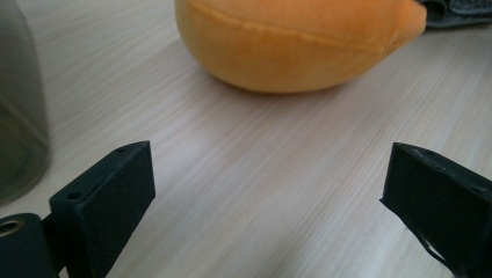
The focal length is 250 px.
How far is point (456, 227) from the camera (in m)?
0.07
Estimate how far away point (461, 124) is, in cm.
19.9
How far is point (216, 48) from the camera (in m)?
0.15
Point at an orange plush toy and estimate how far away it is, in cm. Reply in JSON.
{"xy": [275, 45], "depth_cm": 14.4}
